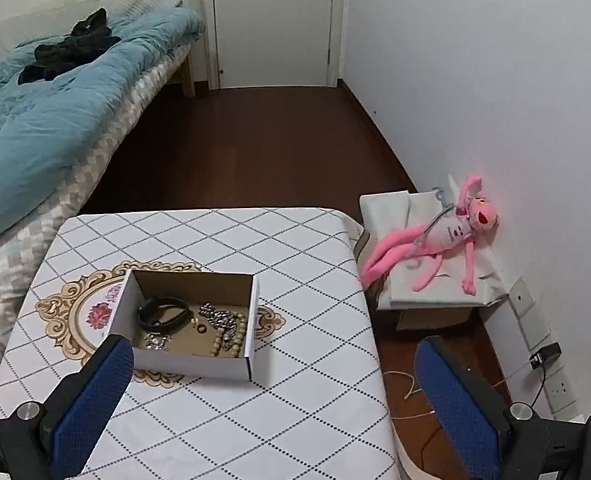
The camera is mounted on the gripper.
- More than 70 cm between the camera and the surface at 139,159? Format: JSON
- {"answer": true}
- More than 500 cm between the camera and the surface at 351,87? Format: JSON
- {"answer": false}
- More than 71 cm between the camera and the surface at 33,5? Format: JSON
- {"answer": true}
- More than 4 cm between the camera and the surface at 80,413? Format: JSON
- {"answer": true}
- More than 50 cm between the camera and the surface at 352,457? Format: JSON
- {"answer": false}
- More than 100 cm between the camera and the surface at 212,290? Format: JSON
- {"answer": false}
